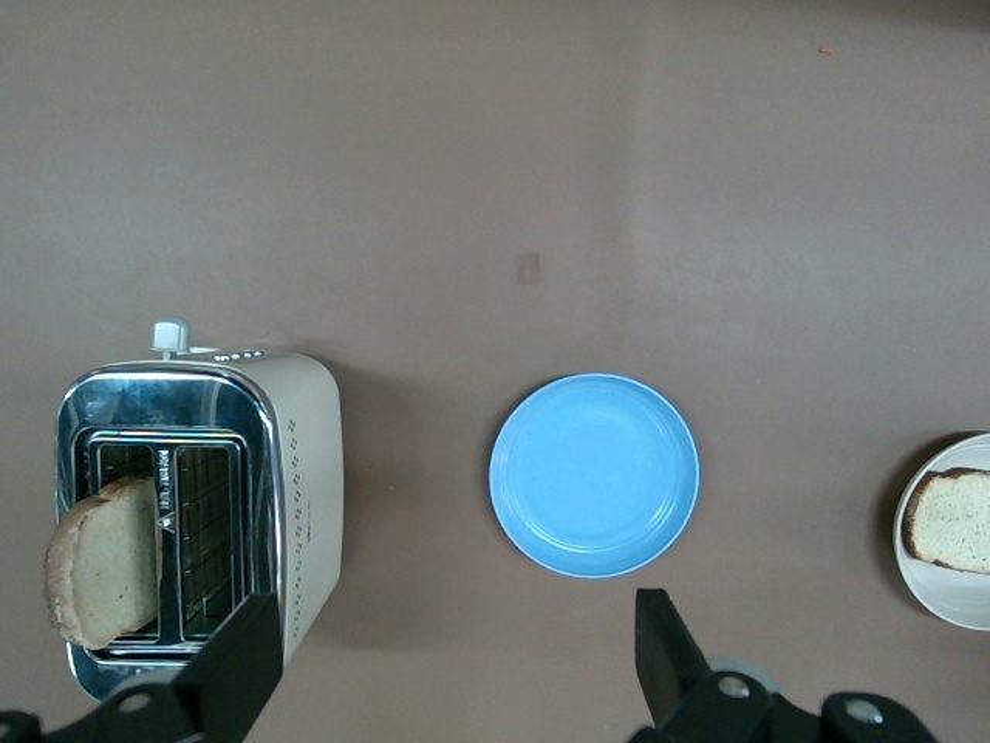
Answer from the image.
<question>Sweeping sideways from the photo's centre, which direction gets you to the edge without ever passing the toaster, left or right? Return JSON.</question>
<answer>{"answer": "right"}</answer>
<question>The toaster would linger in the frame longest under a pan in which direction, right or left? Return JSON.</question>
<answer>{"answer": "left"}</answer>
